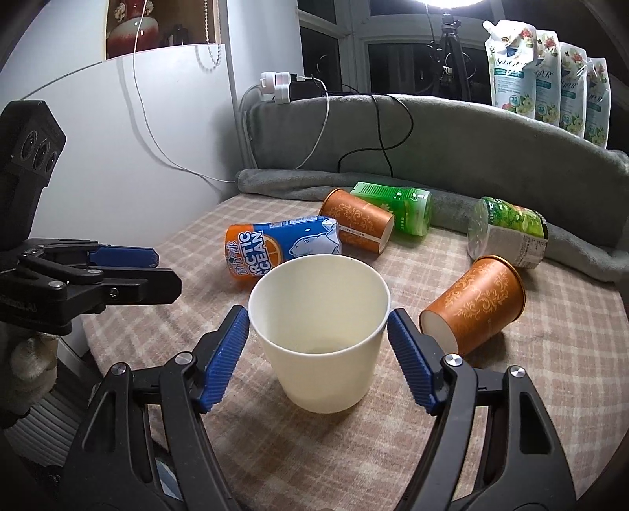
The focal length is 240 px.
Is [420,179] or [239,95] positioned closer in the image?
[420,179]

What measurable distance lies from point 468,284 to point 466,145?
0.245m

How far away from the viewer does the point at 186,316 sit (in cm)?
23.1

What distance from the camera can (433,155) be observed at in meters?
0.327

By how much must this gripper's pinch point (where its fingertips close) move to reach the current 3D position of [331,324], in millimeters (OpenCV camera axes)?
(10, 16, 35)

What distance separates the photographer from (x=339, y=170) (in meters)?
0.444

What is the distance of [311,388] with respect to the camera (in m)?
0.114

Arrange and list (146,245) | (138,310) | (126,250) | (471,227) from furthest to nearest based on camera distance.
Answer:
(146,245)
(471,227)
(138,310)
(126,250)

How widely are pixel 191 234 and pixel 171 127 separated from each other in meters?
0.236

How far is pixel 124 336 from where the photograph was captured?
0.203 m

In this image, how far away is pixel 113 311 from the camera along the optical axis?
23.5 cm

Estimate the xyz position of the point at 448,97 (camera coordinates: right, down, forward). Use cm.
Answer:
(25.1, -28.7, 34.2)

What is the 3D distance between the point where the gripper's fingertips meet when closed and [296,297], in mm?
28

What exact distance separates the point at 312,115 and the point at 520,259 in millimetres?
412

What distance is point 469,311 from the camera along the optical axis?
0.480 feet

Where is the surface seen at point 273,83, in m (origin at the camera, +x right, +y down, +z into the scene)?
(-0.088, -0.336, 0.402)

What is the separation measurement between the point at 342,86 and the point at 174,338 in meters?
1.154

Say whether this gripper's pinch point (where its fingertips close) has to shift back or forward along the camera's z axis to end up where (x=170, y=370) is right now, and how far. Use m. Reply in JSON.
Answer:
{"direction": "back", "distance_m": 0.067}

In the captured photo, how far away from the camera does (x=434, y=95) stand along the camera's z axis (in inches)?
14.17

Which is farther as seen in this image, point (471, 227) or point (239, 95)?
point (239, 95)

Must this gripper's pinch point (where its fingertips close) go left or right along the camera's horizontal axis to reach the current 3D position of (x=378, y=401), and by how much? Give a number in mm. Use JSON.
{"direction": "right", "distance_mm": 45}

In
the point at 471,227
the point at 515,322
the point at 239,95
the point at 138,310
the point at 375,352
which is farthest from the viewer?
the point at 239,95

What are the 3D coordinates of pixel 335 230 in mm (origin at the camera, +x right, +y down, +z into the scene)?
(20, -20, 254)

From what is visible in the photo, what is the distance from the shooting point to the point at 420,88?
0.854 m

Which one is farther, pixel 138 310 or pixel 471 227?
pixel 471 227

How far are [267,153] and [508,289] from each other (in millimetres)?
516

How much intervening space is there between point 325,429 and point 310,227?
0.614ft
